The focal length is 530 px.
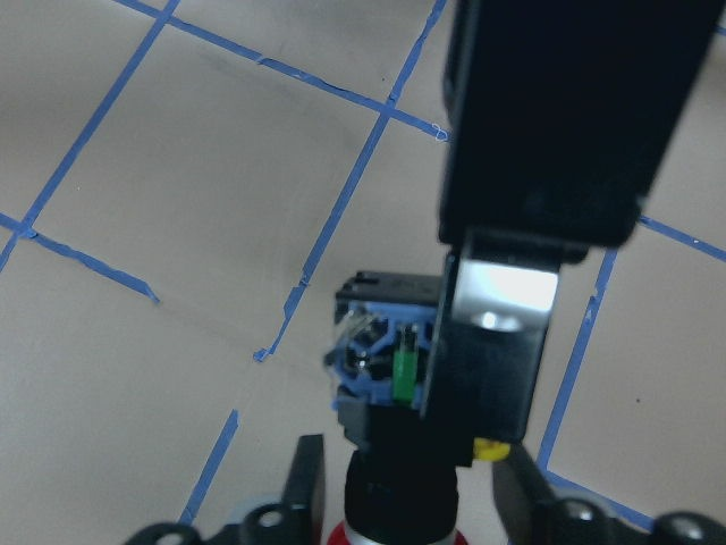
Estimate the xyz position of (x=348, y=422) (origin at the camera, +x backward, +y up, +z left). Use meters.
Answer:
(-0.154, -0.043, 0.005)

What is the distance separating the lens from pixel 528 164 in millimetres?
100

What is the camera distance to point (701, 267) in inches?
18.68

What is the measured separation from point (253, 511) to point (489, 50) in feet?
0.34

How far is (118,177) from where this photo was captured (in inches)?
18.52

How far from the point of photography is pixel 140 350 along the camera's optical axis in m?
0.43

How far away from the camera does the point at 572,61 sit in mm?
90

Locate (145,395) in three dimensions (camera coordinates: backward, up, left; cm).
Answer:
(-42.4, -9.8, 17.8)

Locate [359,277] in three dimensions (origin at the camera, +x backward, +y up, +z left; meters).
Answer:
(-0.172, -0.001, 0.002)

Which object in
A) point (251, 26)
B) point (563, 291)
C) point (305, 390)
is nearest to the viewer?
point (305, 390)

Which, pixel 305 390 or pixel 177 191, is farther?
pixel 177 191

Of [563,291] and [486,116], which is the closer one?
[486,116]

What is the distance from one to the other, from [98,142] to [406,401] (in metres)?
0.45

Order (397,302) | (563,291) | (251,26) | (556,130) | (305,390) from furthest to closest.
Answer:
(251,26)
(563,291)
(305,390)
(397,302)
(556,130)

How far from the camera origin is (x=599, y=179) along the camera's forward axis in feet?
0.33

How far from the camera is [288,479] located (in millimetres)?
128

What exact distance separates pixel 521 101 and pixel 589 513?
84 mm

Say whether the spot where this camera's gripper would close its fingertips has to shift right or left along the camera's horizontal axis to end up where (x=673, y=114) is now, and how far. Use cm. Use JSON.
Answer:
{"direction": "right", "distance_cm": 4.1}

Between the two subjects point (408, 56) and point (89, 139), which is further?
point (408, 56)

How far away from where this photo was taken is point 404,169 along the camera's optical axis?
48.6 cm

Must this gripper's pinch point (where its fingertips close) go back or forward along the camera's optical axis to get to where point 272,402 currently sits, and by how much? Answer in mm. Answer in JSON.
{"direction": "forward", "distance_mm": 267}

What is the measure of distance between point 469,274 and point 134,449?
39.0cm

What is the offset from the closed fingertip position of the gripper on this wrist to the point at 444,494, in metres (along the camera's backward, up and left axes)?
(0.005, -0.007, -0.011)

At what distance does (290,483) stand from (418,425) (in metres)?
0.04

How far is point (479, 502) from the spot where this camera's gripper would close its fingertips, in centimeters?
29.4

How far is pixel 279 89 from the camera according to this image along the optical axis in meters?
0.50

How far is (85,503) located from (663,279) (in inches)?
20.25
